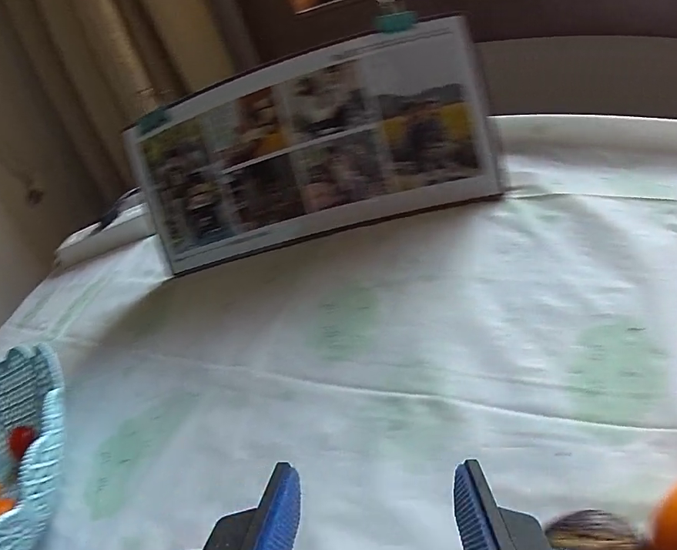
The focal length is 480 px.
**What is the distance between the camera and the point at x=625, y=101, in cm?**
56

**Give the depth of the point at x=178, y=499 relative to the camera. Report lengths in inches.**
8

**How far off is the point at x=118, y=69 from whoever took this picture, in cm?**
71

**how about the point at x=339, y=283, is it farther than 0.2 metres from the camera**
yes

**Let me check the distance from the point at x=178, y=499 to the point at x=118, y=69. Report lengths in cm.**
75

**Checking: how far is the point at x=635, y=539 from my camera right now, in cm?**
11

